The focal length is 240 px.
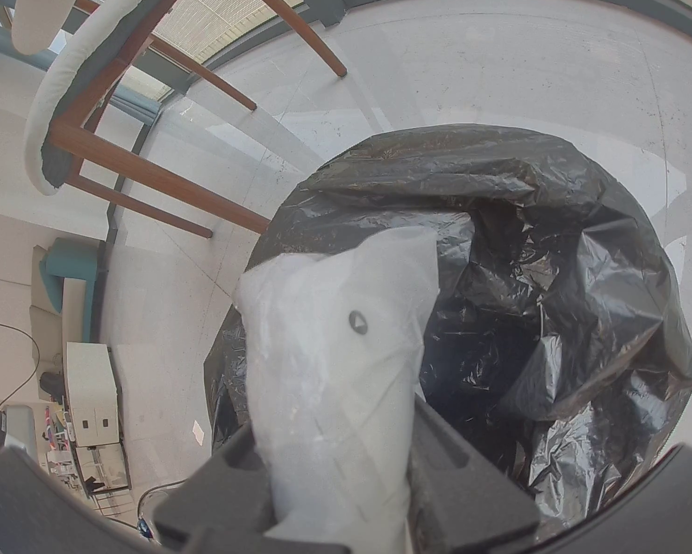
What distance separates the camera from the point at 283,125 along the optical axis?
526 millimetres

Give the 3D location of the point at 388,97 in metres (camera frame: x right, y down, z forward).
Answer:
(0.079, -0.335, 0.382)

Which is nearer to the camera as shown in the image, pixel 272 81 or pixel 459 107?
pixel 459 107

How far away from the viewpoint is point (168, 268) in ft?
2.526

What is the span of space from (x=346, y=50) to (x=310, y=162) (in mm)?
327

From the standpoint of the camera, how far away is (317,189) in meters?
0.121

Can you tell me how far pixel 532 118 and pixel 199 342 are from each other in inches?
34.52

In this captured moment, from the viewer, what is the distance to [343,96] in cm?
43.9

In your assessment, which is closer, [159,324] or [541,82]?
[541,82]

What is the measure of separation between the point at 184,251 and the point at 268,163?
44.8 centimetres

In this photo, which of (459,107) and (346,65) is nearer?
(459,107)

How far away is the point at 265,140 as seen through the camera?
0.557 metres

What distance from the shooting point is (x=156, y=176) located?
0.693 ft

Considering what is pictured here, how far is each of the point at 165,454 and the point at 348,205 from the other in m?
1.087

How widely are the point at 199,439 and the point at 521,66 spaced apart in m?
1.111

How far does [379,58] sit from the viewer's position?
40.0cm

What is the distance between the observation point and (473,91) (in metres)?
0.301

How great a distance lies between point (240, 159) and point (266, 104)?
0.603 ft

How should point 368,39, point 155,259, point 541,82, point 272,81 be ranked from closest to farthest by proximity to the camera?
1. point 541,82
2. point 368,39
3. point 272,81
4. point 155,259

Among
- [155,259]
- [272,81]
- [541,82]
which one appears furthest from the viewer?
[155,259]

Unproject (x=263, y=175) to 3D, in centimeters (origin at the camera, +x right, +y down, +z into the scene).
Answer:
(-19.9, -24.3, 53.7)

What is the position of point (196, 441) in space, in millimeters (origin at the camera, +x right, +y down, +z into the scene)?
(-429, 480, 560)

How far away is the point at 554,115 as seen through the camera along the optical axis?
0.776 ft
